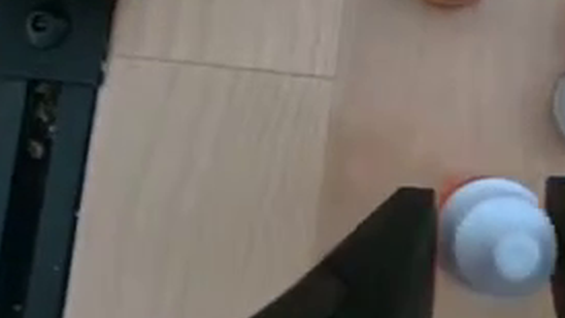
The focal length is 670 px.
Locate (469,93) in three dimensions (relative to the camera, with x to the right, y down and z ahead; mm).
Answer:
(36, -12, 126)

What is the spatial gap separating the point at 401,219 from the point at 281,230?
1.81 inches

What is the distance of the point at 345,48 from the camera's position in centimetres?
13.0

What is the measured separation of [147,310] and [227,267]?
0.054 ft

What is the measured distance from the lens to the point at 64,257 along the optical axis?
0.139m

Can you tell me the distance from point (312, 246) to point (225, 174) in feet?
0.070

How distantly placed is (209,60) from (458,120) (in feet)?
0.163

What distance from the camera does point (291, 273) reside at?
0.131 metres

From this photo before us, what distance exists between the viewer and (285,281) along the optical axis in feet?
0.431

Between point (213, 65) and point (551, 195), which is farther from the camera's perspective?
point (213, 65)

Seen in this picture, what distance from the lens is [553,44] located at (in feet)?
0.404

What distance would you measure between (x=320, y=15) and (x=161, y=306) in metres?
0.062

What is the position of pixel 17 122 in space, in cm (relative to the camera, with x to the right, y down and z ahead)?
(-5.0, -0.7, 14.2)

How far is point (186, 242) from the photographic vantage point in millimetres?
134

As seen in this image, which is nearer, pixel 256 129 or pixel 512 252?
pixel 512 252

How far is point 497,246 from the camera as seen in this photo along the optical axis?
8.2 cm

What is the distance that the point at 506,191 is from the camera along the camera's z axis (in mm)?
93

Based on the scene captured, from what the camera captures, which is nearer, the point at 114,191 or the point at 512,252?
the point at 512,252

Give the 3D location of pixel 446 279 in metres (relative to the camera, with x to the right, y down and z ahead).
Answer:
(0.031, 0.023, 0.127)

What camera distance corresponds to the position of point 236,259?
0.132 meters
